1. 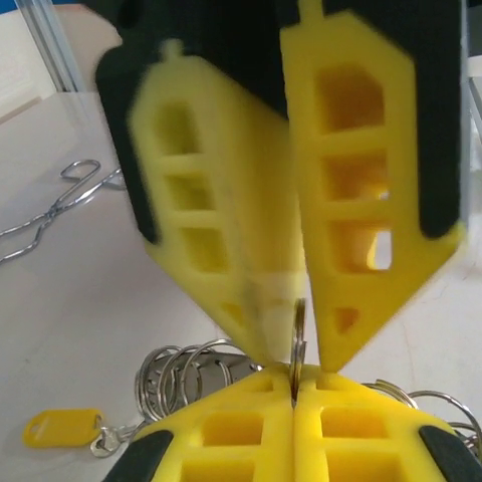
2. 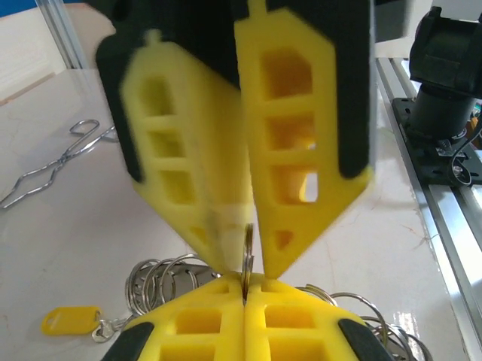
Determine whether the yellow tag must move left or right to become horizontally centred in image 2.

right

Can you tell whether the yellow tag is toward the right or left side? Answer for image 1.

left

